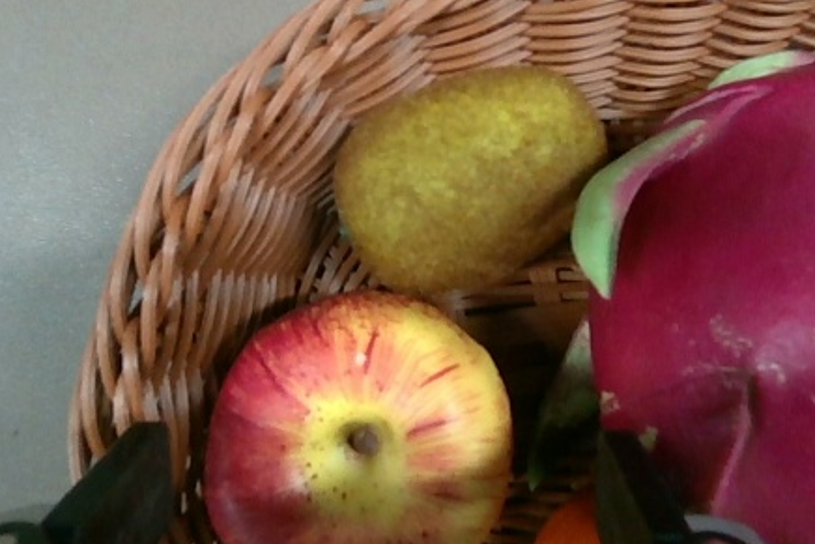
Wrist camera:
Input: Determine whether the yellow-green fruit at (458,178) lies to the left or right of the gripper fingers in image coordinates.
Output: right
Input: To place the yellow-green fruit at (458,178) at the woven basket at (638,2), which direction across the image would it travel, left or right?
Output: right
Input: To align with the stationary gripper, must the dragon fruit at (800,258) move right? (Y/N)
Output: N
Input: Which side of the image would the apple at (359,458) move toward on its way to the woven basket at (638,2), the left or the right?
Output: right
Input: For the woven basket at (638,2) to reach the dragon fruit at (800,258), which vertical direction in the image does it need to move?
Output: down
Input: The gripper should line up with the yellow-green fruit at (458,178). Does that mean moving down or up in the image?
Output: up
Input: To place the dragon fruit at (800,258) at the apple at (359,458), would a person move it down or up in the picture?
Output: down
